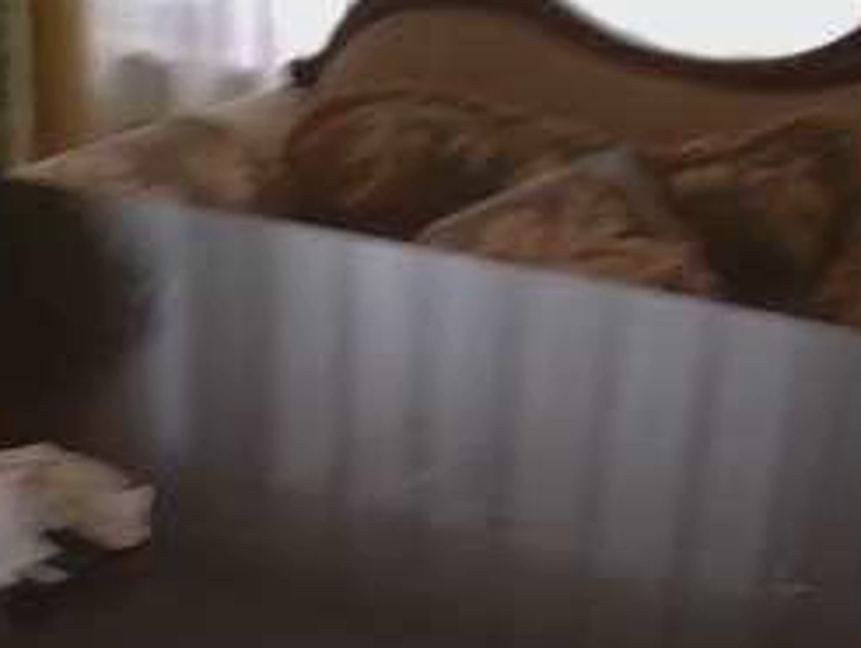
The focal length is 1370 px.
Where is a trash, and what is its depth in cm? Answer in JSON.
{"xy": [43, 509], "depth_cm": 39.8}
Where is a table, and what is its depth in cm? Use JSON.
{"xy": [810, 520], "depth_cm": 45.1}
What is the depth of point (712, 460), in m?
0.485
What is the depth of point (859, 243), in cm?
154.0
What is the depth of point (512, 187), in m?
1.662
